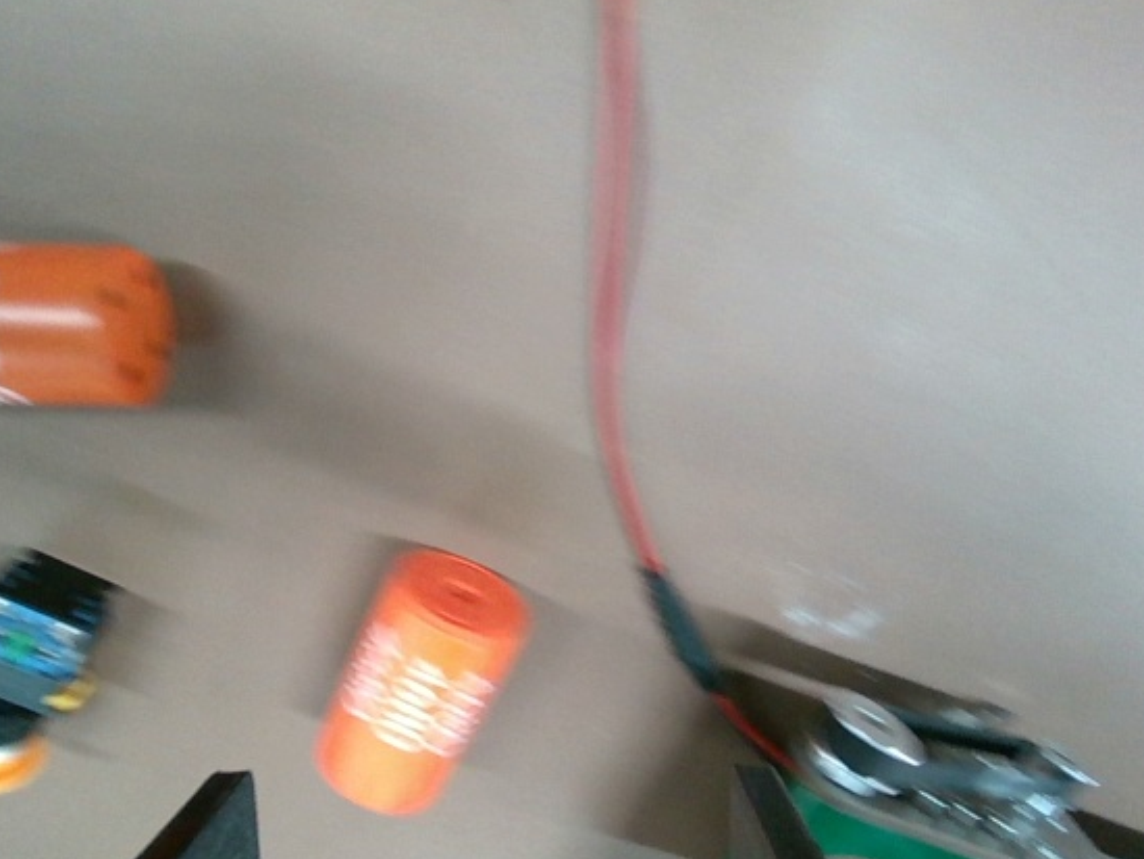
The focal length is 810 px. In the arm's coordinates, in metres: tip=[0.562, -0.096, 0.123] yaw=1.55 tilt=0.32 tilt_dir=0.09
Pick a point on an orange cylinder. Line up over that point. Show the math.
Orange cylinder: pixel (448, 622)
Spot straight below the gripper: (503, 513)
Gap right in the image ≈ -0.019 m
Gap up in the image ≈ -0.017 m
Image right, in the arm's axes = (cos(yaw), sin(yaw)) = (cos(1.55), sin(1.55)) = (0.021, 1.000)
Image up, in the arm's axes = (-sin(yaw), cos(yaw)) = (-1.000, 0.021)
Move = gap right × image right + gap up × image up = -0.019 × (0.021, 1.000) + (-0.017) × (-1.000, 0.021) = (0.017, -0.019) m
Goal = tip + move = (0.562, -0.096) + (0.017, -0.019) = (0.579, -0.115) m
Length of the move = √(0.017² + (-0.019)²) = 0.025 m
Lined up before moving (within 0.02 m)? 0.025 ≥ 0.02, so no
